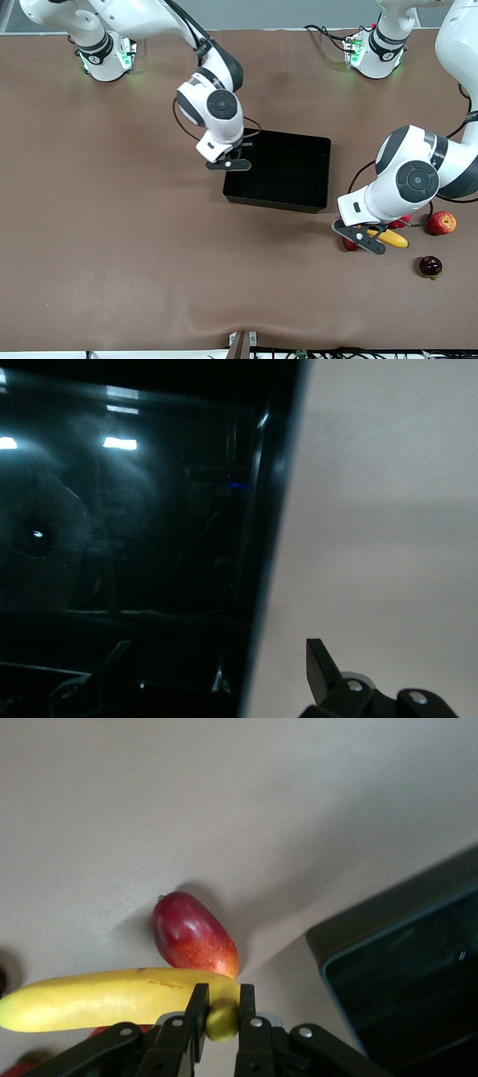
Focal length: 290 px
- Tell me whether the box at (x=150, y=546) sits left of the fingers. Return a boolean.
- True
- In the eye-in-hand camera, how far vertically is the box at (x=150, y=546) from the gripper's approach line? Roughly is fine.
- 49 mm up.
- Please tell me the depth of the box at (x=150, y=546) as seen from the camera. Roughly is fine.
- ~206 mm.
